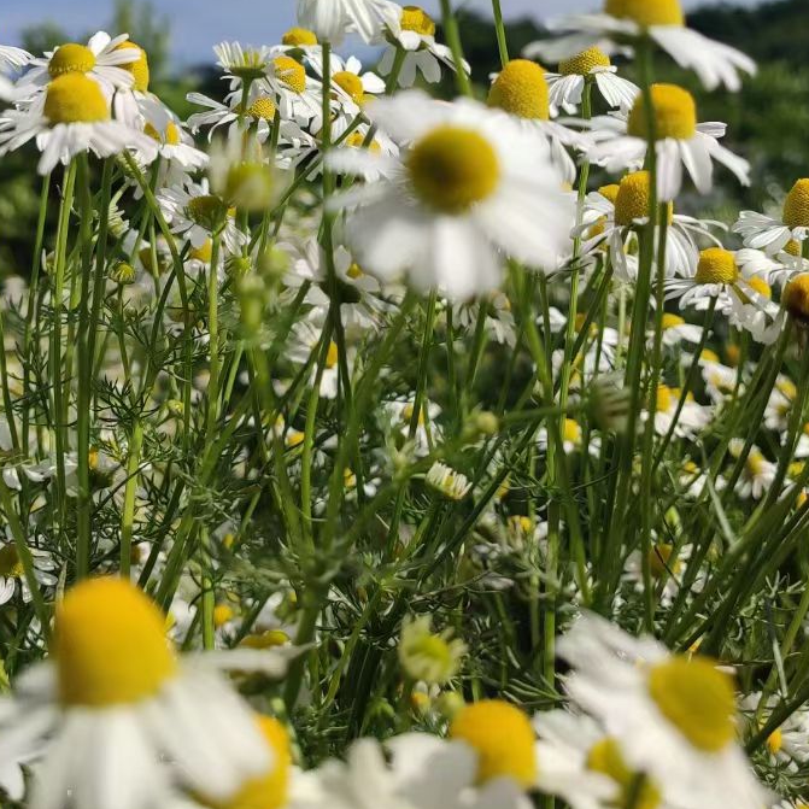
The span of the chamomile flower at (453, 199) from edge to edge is 2.0 cm.
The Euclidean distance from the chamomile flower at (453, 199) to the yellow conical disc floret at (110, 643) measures 4.6 cm.
